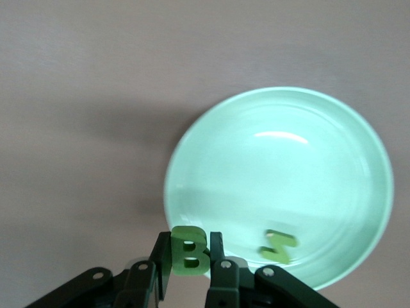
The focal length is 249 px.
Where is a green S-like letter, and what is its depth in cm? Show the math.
Position in the image: (278, 245)
Opposite edges: (273, 260), (282, 232)
Size in pixels = √((282 − 273)² + (260 − 232)²) = 29 px
True size ≈ 3.0 cm
Distance = focal length × true size / size in pixels = 249 × 3.0 / 29 = 25.8 cm
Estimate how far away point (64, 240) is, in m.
0.269
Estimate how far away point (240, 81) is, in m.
0.226
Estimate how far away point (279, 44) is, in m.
0.218
